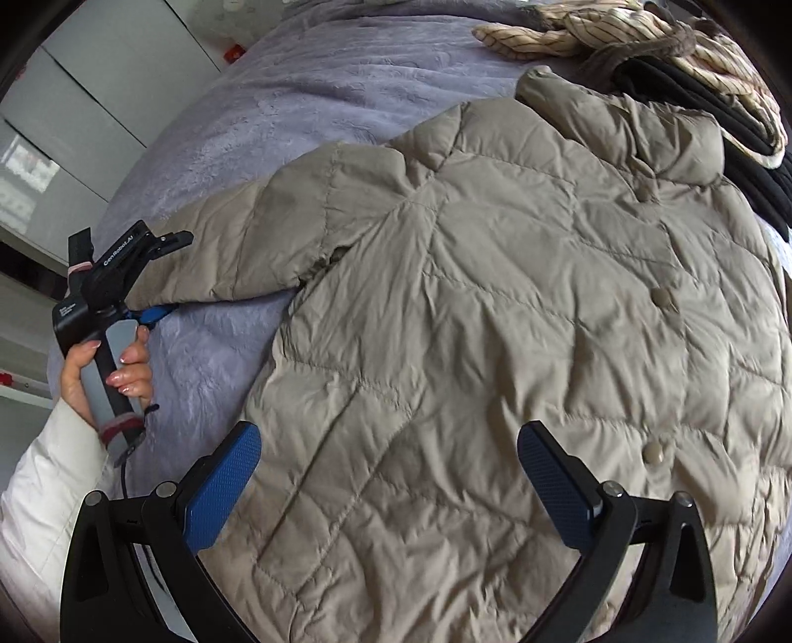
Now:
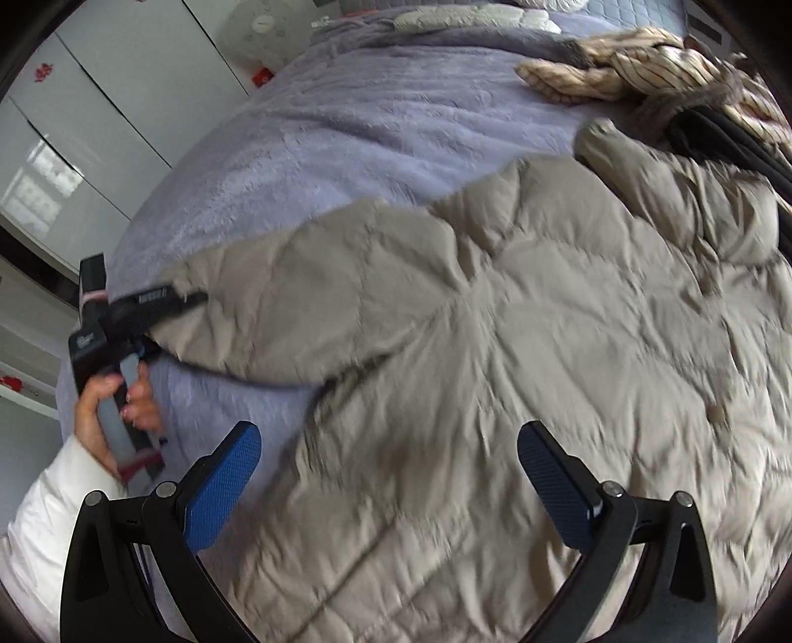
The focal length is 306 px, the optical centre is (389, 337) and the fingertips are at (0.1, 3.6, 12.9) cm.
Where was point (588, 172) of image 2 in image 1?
[524, 107]
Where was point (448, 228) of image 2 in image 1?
[398, 153]
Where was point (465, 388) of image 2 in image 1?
[411, 262]
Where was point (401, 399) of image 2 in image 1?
[359, 278]
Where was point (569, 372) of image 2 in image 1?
[503, 250]
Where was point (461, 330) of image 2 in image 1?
[407, 222]
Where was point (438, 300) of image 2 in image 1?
[390, 204]
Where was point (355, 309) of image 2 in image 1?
[321, 219]
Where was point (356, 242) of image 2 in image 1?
[321, 173]
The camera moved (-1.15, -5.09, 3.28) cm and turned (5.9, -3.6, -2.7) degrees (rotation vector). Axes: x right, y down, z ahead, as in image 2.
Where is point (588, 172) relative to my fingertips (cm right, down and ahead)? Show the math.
In image 1: (524, 107)
Lens distortion: too large to triangulate
Depth ≈ 16.7 cm
Right of the camera ≈ 14.9 cm
Down from the camera ≈ -12.4 cm
Offset = (right, down, depth) − fingertips = (14.9, -12.4, 16.7) − (0.1, 3.6, 12.9) = (14.8, -16.0, 3.8) cm
Would closing now pinch that exact spot? no
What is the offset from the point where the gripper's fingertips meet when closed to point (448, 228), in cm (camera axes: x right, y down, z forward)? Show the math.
In image 1: (398, 153)
Lens distortion: too large to triangulate
Depth ≈ 19.2 cm
Right of the camera ≈ 3.9 cm
Down from the camera ≈ -7.3 cm
Offset = (right, down, depth) − fingertips = (3.9, -7.3, 19.2) − (0.1, 3.6, 12.9) = (3.8, -10.9, 6.3) cm
Would closing now pinch that exact spot? no
